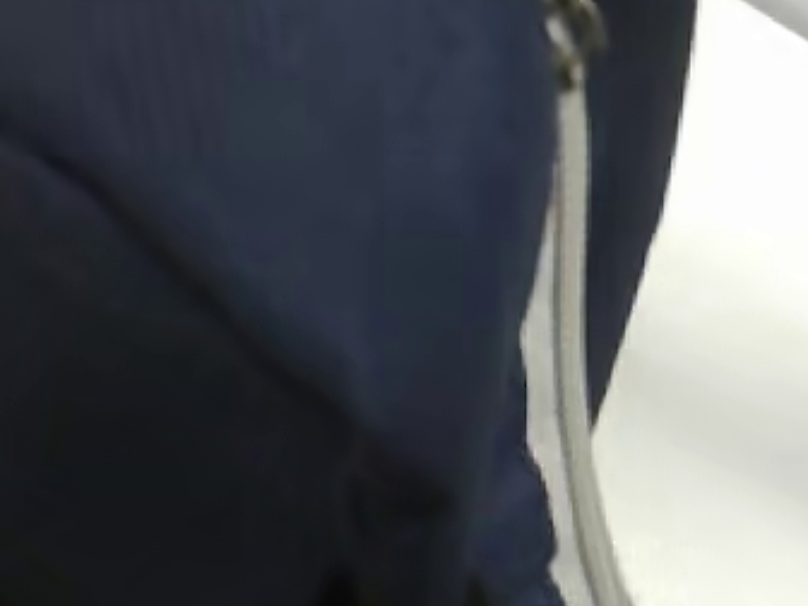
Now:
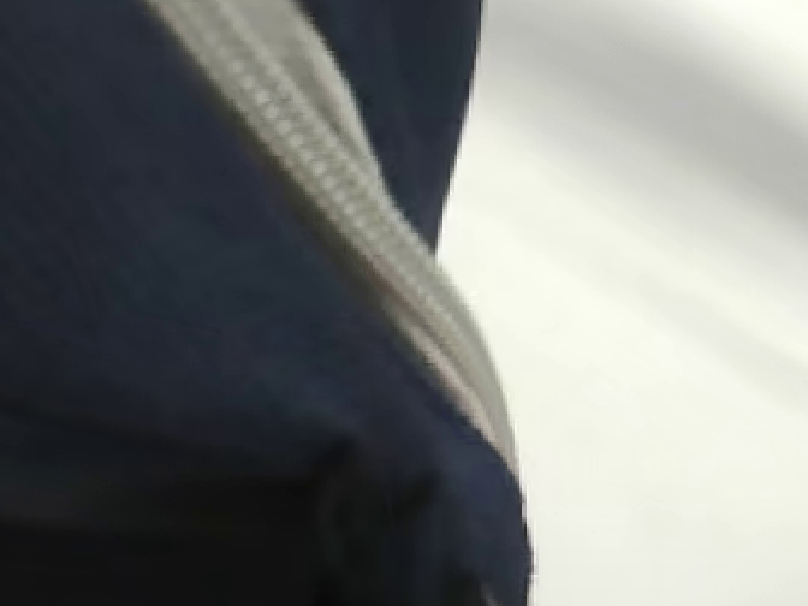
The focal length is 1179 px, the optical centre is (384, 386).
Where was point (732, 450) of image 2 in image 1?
out of view
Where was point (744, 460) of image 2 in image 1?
out of view
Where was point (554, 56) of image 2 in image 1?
out of view
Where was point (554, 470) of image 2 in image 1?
out of view
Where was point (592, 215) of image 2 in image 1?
out of view
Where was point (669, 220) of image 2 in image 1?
out of view
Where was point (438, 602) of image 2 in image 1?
on the gripper
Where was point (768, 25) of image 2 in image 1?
out of view
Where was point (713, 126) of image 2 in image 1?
out of view
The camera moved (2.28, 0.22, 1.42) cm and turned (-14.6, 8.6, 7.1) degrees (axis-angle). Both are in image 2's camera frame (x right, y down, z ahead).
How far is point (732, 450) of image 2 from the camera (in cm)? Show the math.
Same point in image 1: out of view, so can't triangulate
Estimated depth ≈ 37.3 cm
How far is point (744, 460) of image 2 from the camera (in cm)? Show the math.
Same point in image 1: out of view, so can't triangulate
Estimated depth ≈ 37.2 cm
